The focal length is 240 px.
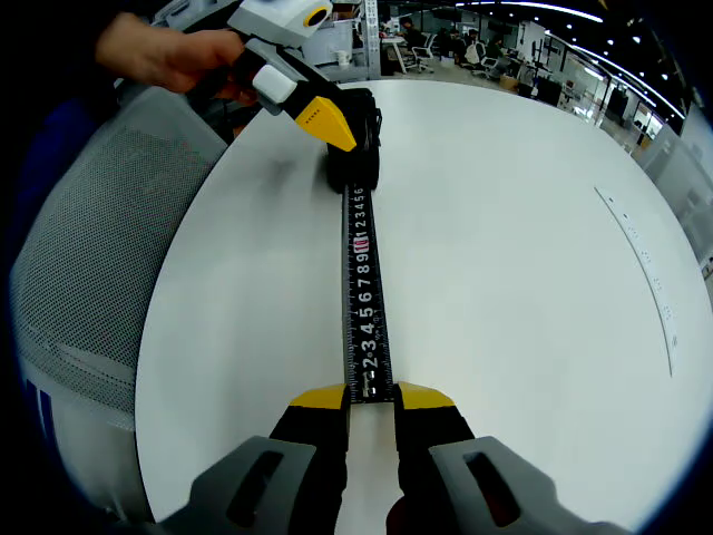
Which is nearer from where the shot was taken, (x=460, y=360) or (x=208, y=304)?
(x=460, y=360)

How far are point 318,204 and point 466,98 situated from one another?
16.69 inches

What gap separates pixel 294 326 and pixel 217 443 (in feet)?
0.357

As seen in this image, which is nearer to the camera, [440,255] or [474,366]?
[474,366]

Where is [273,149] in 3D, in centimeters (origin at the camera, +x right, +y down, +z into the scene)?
(-12.7, -17.2, 27.7)

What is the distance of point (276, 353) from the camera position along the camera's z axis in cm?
14.2

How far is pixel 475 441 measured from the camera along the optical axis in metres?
0.056

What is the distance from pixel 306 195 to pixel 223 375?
0.572 feet

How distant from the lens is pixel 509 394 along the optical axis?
11.6cm

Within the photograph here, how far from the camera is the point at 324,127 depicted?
0.478 ft

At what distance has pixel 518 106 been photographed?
36.5 cm

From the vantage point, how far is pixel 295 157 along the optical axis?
0.845ft

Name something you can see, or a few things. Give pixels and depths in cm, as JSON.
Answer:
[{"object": "case", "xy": [359, 169], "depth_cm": 18.6}]

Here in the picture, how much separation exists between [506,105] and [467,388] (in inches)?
22.33

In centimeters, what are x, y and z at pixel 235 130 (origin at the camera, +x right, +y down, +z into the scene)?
(-62.5, -69.2, 86.1)

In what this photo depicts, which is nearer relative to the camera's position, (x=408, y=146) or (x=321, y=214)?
(x=321, y=214)

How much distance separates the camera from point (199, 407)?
122 mm

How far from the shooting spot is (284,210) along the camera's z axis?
209 millimetres
